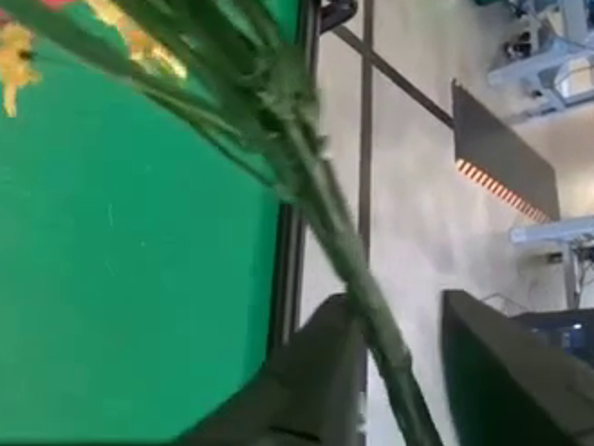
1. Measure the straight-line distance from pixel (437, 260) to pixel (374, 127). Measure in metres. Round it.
Around 0.6 metres.
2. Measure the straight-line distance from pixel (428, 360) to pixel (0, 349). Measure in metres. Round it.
Around 2.1 metres.
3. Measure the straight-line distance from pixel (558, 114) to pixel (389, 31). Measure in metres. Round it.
Around 1.8 metres.
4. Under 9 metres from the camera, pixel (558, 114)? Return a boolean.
true
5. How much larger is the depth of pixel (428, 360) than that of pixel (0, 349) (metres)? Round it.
Depth difference is 1.9 metres.
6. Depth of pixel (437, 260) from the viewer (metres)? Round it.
About 2.4 metres.
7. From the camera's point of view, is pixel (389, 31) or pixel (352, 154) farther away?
pixel (389, 31)
